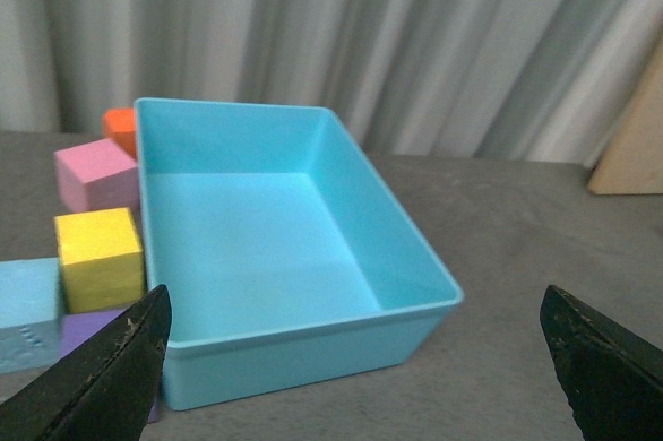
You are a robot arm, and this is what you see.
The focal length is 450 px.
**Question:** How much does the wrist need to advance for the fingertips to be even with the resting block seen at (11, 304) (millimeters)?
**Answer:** 164 millimeters

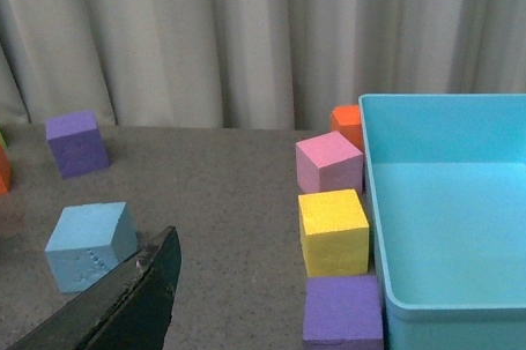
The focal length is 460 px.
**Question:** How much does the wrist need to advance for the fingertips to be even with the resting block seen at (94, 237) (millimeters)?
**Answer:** 238 millimeters

